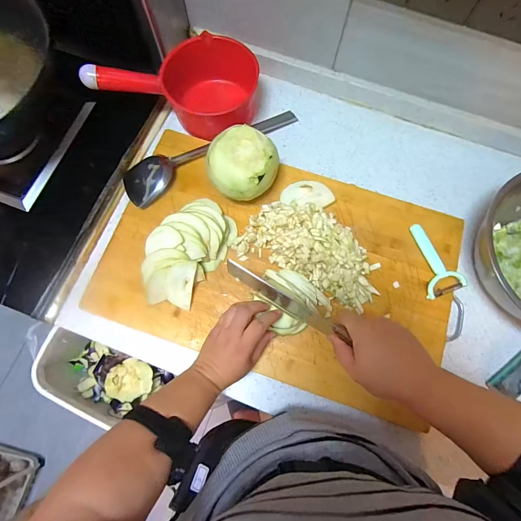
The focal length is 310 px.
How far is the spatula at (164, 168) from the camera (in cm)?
56.3
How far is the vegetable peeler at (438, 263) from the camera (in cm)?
50.8
